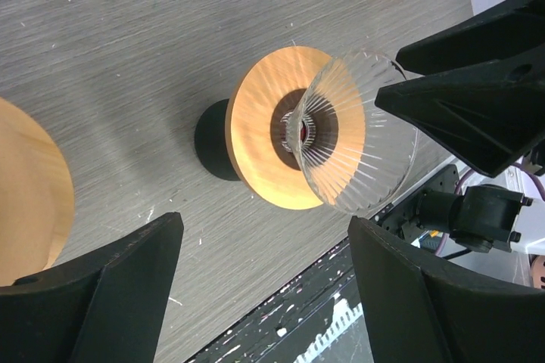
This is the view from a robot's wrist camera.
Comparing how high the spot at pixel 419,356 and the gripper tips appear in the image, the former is lower.
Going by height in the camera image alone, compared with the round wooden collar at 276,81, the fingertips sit lower.
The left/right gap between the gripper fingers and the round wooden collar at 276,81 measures 8 millimetres right.
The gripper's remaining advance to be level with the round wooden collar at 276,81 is 118 millimetres.
